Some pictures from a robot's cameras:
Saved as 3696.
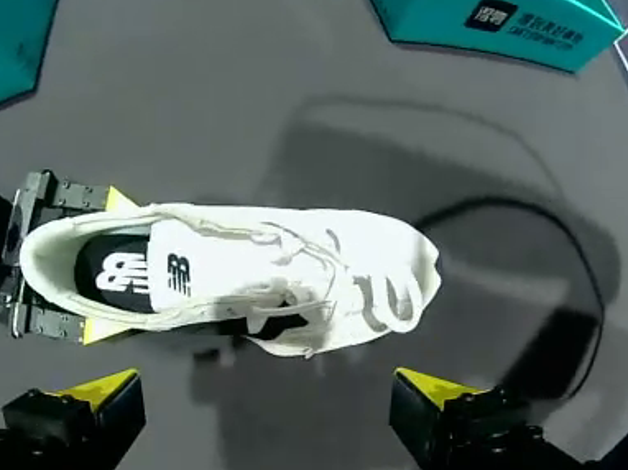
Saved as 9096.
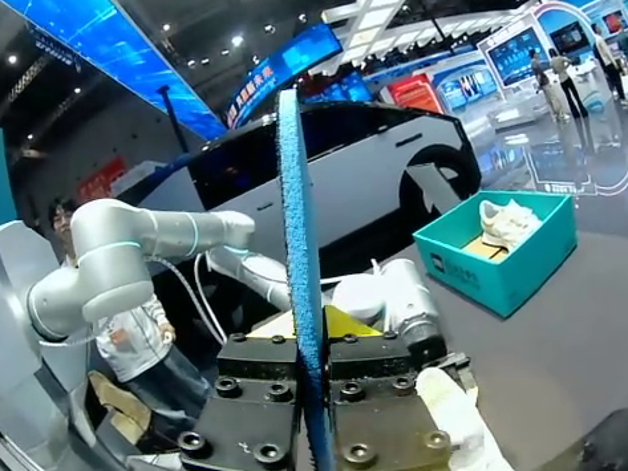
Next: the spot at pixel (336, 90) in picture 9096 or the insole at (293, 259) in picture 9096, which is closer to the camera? Weighing the spot at pixel (336, 90) in picture 9096 against the insole at (293, 259) in picture 9096 for camera distance, the nearer is the insole at (293, 259) in picture 9096.
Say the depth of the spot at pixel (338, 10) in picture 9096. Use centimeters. Judging by eye, the spot at pixel (338, 10) in picture 9096 is 504.9 cm from the camera.
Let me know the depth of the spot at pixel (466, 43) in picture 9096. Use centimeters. The distance from the camera to the spot at pixel (466, 43) in picture 9096 is 581.0 cm.
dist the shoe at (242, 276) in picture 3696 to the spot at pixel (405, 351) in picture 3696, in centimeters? The distance separating the shoe at (242, 276) in picture 3696 and the spot at pixel (405, 351) in picture 3696 is roughly 17.8 cm.
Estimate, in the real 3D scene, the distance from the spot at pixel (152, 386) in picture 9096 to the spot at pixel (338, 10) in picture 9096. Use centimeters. The vector from the spot at pixel (152, 386) in picture 9096 to the spot at pixel (338, 10) in picture 9096 has a length of 737.9 cm.
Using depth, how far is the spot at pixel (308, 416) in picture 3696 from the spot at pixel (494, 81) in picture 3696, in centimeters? A straight line from the spot at pixel (308, 416) in picture 3696 to the spot at pixel (494, 81) in picture 3696 would be 43.0 cm long.
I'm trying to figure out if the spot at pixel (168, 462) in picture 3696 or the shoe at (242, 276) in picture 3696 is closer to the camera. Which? Comparing the spot at pixel (168, 462) in picture 3696 with the shoe at (242, 276) in picture 3696, the nearer to the camera is the shoe at (242, 276) in picture 3696.
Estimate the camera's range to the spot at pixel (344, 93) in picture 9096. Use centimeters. Judging by eye, the spot at pixel (344, 93) in picture 9096 is 592.6 cm from the camera.
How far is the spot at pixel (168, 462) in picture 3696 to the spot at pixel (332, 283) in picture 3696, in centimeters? Between the spot at pixel (168, 462) in picture 3696 and the spot at pixel (332, 283) in picture 3696, the distance is 22.0 cm.
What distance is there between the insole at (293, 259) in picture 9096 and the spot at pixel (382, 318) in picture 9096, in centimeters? The vector from the insole at (293, 259) in picture 9096 to the spot at pixel (382, 318) in picture 9096 has a length of 53.2 cm.
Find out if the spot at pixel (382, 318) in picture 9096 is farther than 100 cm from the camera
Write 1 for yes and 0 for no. 0
